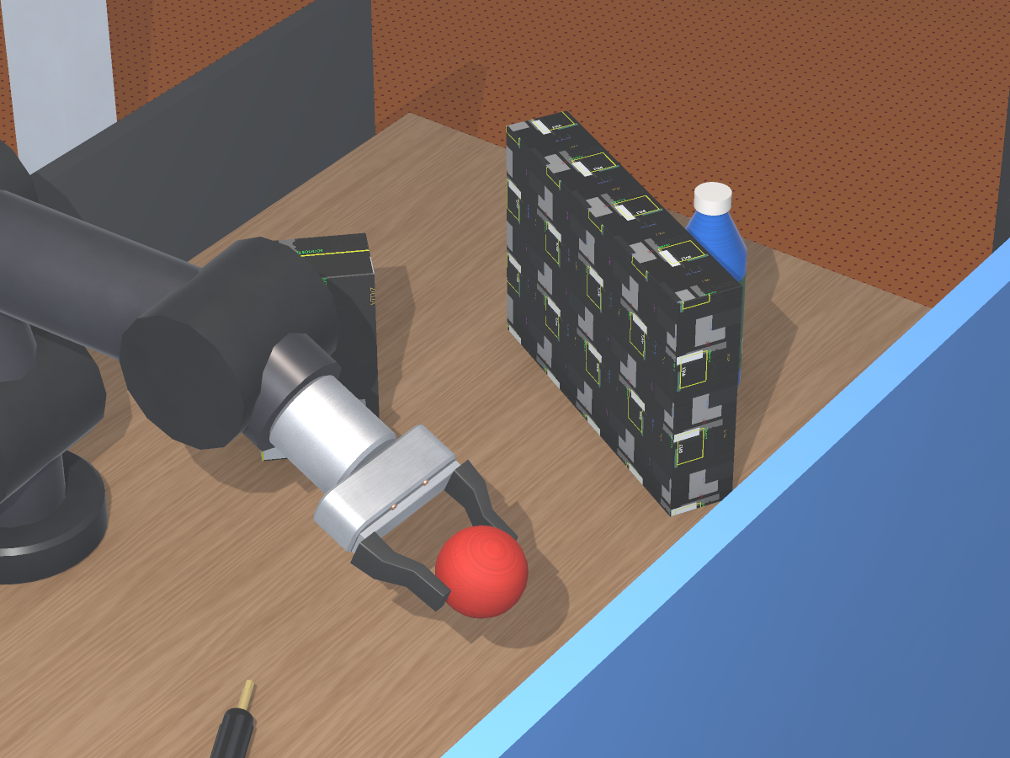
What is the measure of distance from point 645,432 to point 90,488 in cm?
43.6

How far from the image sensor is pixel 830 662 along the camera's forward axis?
155.6 cm

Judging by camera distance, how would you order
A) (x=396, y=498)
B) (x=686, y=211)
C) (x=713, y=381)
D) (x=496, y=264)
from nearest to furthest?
(x=396, y=498) → (x=713, y=381) → (x=496, y=264) → (x=686, y=211)

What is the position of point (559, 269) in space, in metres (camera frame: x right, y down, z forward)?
(0.044, -0.089, 2.445)

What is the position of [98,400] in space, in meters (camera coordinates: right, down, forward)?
(-0.311, 0.016, 2.304)

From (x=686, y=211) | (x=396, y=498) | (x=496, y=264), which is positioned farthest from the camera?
(x=686, y=211)

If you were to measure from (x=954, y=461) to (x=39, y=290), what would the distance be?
0.802 metres

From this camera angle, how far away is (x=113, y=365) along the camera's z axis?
8.346 ft

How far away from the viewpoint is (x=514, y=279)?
253.9cm

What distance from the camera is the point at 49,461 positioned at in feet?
7.507

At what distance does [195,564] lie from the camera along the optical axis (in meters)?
2.325

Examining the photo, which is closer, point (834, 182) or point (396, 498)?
point (396, 498)

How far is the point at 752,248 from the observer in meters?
2.688

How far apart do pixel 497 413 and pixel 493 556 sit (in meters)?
0.430

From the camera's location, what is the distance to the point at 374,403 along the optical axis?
241.6cm

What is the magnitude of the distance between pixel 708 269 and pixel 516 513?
253 mm

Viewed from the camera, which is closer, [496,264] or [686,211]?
[496,264]

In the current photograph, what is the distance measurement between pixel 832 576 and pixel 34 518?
0.950 m

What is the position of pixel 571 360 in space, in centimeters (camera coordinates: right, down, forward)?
(5.4, -1.5, 247.3)

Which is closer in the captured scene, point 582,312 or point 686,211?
point 582,312

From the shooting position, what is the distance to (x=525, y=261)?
2507mm

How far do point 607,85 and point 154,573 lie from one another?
221.6 cm

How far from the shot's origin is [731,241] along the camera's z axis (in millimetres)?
2430
